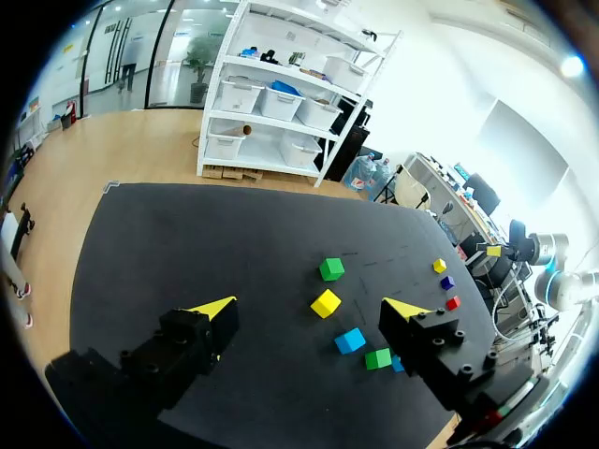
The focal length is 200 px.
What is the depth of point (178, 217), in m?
0.295
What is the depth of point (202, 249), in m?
0.282
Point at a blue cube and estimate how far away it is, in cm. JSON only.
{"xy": [352, 340], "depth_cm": 25.1}
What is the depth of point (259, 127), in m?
1.685
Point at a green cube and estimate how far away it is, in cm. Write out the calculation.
Position in the image: (331, 268)
Endpoints: (320, 269), (343, 269)
Apparent size = 343 - 320 = 23 px
Actual size ≈ 4.1 cm
Depth = focal length × actual size / apparent size = 200 × 4.1 / 23 = 35.7 cm
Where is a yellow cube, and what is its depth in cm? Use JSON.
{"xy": [328, 301], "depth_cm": 28.2}
